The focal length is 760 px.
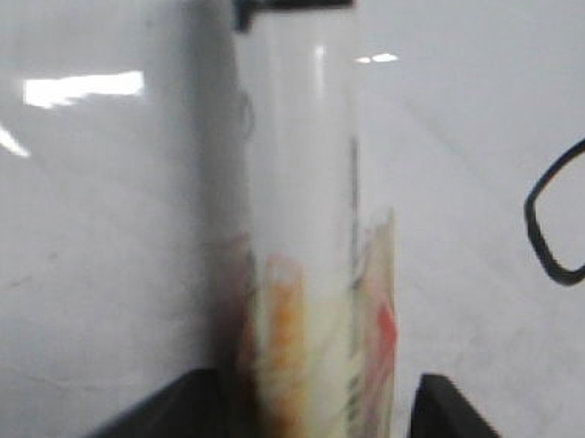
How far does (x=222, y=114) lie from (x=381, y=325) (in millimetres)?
48

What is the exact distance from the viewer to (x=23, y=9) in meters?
0.100

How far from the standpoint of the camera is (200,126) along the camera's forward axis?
116mm

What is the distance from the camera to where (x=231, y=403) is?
0.419 feet

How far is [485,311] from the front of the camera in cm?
15.6

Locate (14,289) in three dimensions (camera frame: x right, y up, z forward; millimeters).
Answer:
(-39, -10, 109)

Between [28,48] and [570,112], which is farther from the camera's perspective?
[570,112]

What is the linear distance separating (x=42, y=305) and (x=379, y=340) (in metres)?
0.058

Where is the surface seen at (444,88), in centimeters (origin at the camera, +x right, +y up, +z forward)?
(2.7, 2.4, 13.6)

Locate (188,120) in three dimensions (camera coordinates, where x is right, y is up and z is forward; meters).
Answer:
(-0.016, 0.015, 0.114)

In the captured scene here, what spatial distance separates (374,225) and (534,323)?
5.2 centimetres

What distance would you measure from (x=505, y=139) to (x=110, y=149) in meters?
0.077

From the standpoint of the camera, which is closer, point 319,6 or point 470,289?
point 319,6

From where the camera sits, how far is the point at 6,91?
0.102 meters

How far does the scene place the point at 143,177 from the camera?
113mm

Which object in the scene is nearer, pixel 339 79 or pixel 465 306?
pixel 339 79

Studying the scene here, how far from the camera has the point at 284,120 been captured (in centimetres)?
9.1

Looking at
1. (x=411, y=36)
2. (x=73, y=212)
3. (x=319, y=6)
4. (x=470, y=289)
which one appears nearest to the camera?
(x=319, y=6)

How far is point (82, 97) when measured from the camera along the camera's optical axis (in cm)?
10.6

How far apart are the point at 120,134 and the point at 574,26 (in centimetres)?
9.2

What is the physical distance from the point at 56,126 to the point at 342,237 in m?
0.043

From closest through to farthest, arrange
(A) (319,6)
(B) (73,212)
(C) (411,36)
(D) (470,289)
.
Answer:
(A) (319,6) < (B) (73,212) < (C) (411,36) < (D) (470,289)

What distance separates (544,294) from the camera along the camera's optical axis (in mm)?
163
